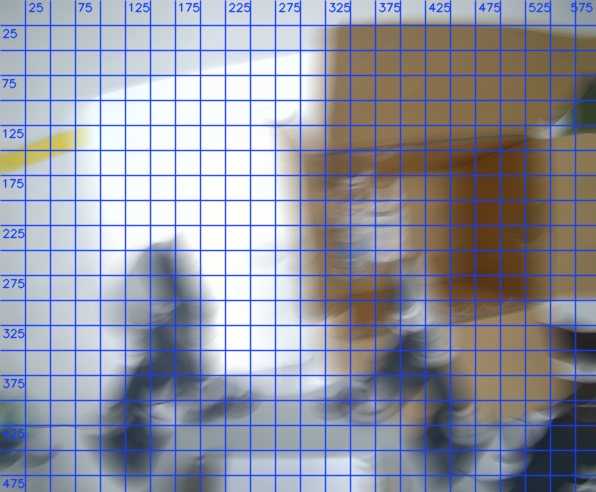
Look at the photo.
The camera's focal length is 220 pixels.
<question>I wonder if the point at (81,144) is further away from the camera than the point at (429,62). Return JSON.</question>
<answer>{"result": true}</answer>
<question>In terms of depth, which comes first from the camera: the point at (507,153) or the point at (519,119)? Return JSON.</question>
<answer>{"result": "point at (519,119)"}</answer>
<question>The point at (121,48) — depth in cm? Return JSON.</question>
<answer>{"result_cm": 93.3}</answer>
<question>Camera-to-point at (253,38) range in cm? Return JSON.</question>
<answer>{"result_cm": 95.2}</answer>
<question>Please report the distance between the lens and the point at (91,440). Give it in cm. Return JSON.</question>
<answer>{"result_cm": 106.8}</answer>
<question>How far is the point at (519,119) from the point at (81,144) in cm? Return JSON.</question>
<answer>{"result_cm": 71.2}</answer>
